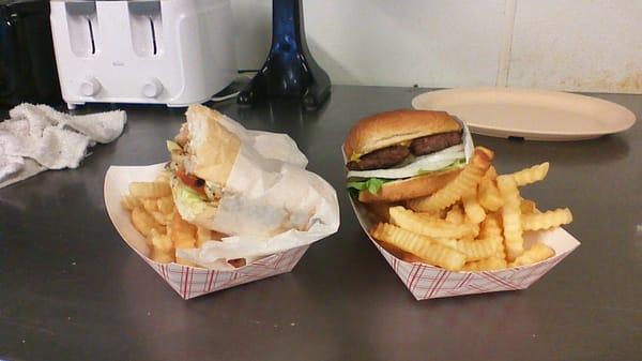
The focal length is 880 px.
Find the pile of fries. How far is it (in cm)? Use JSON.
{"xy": [471, 220], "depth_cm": 75.8}
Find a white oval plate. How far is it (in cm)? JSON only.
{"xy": [530, 111], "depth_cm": 121.0}
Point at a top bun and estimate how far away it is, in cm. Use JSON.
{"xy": [395, 130], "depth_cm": 80.5}
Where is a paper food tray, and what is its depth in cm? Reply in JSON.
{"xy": [470, 281], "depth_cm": 73.1}
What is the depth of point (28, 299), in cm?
78.0
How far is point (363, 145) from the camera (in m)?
0.81
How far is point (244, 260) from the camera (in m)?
0.76
